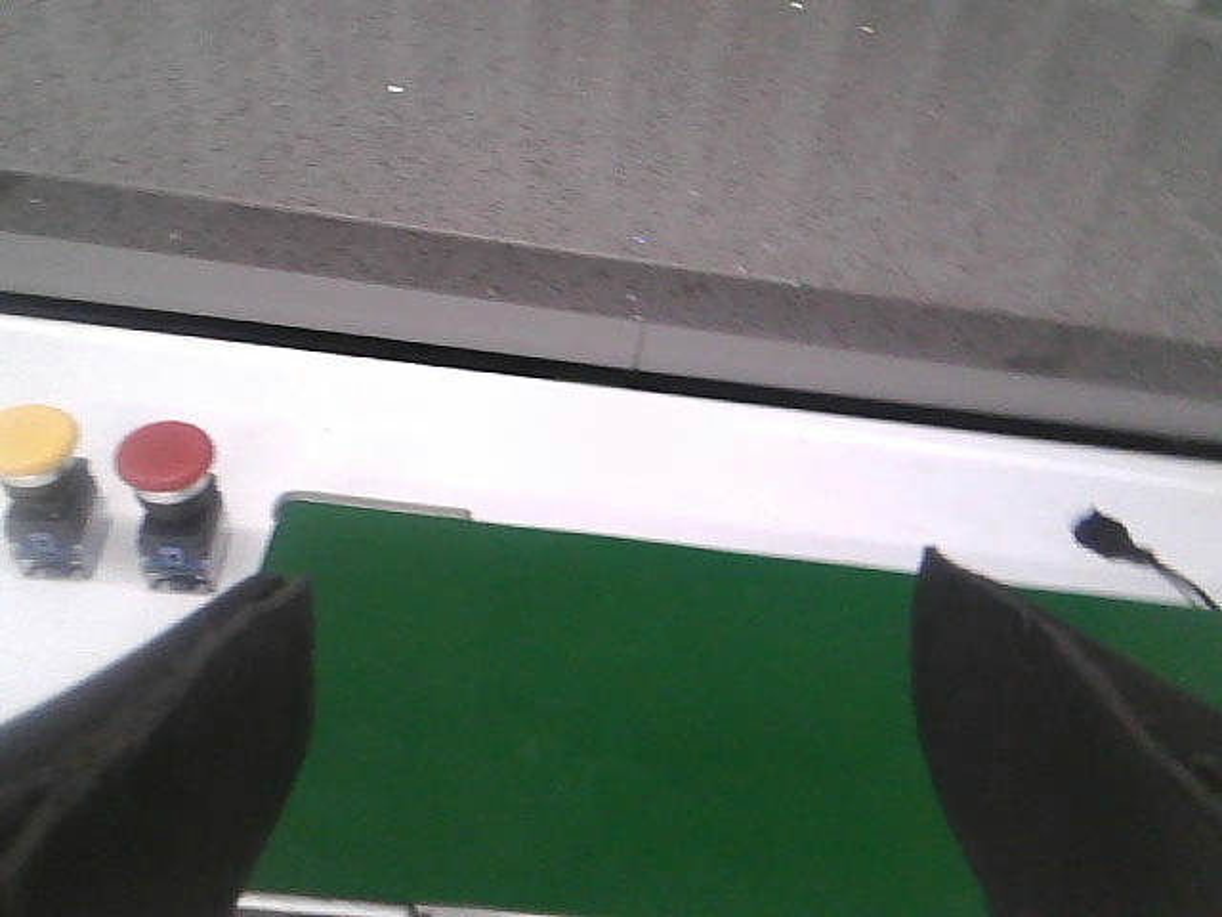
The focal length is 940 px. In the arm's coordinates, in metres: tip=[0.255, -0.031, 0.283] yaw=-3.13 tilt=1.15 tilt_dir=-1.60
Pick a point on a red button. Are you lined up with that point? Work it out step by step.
Red button: pixel (163, 457)
Where the gripper would land if lowered vertically: below the picture
Error right in the picture ≈ -0.159 m
Error up in the picture ≈ 0.203 m
Picture right, in the arm's axes = (cos(yaw), sin(yaw)) = (cos(-3.13), sin(-3.13)) = (-1.000, -0.012)
Picture up, in the arm's axes = (-sin(yaw), cos(yaw)) = (0.012, -1.000)
Move = error right · picture right + error up · picture up = -0.159 · (-1.000, -0.012) + 0.203 · (0.012, -1.000) = (0.161, -0.201) m
New position = tip + move = (0.255, -0.031) + (0.161, -0.201) = (0.416, -0.232) m
Distance to move = √(0.161² + (-0.201)²) = 0.258 m
Lined up (within 0.02 m)? 0.258 ≥ 0.02, so no
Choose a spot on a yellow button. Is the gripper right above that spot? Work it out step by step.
Yellow button: pixel (41, 434)
Where the gripper would land if lowered vertically: below the picture
Error right in the picture ≈ -0.208 m
Error up in the picture ≈ 0.208 m
Picture right, in the arm's axes = (cos(yaw), sin(yaw)) = (cos(-3.13), sin(-3.13)) = (-1.000, -0.012)
Picture up, in the arm's axes = (-sin(yaw), cos(yaw)) = (0.012, -1.000)
Move = error right · picture right + error up · picture up = -0.208 · (-1.000, -0.012) + 0.208 · (0.012, -1.000) = (0.210, -0.206) m
New position = tip + move = (0.255, -0.031) + (0.210, -0.206) = (0.465, -0.237) m
Distance to move = √(0.210² + (-0.206)²) = 0.294 m
Lined up (within 0.02 m)? 0.294 ≥ 0.02, so no
